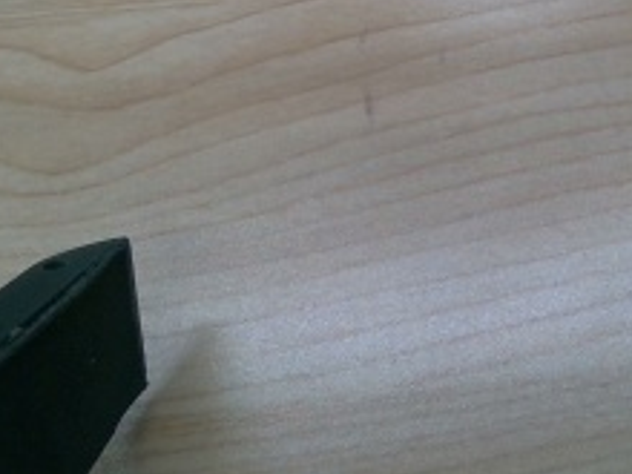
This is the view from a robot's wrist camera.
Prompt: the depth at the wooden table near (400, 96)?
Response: Maybe 125mm.

